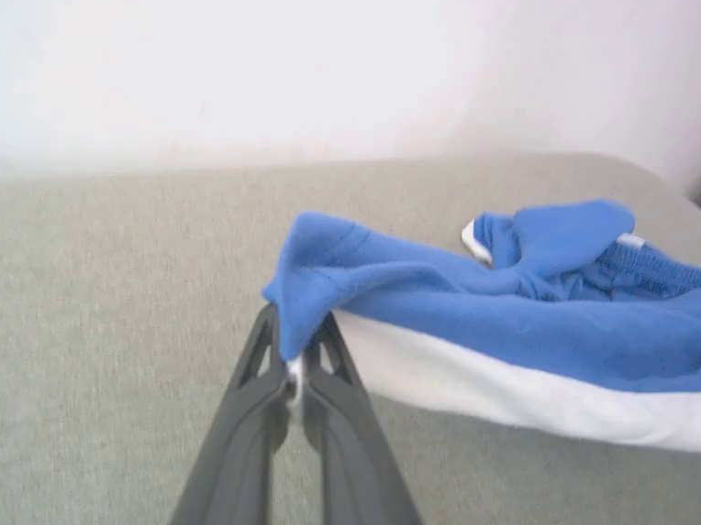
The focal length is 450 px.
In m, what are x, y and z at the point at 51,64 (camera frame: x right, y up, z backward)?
(-0.276, 0.184, -0.396)

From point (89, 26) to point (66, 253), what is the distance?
9.20 inches

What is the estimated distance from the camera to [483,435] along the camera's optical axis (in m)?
0.254

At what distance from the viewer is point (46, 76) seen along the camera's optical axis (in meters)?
0.401

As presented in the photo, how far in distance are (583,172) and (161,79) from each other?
473 millimetres

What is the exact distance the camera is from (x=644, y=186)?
1.811ft

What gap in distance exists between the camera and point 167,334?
252 millimetres

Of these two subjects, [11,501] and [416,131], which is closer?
[11,501]

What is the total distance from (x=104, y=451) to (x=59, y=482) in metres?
0.022

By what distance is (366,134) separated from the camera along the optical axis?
58.1cm

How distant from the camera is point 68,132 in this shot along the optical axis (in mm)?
445

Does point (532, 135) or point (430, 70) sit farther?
point (532, 135)

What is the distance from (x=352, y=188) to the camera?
41.0cm

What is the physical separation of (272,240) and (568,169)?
1.233ft

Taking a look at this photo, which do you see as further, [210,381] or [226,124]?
[226,124]

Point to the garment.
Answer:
[551,316]

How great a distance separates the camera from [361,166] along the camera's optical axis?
445mm

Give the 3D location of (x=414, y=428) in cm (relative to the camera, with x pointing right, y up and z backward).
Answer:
(3.5, -9.2, -24.7)
